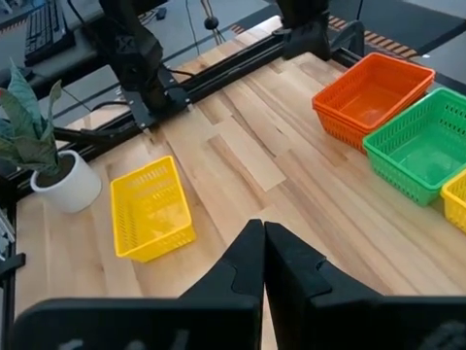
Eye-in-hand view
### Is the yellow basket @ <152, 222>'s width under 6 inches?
Yes.

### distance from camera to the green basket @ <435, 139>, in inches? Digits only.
18.7

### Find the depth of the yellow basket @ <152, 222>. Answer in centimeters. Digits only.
51.8

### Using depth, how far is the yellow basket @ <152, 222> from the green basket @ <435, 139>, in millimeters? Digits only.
461

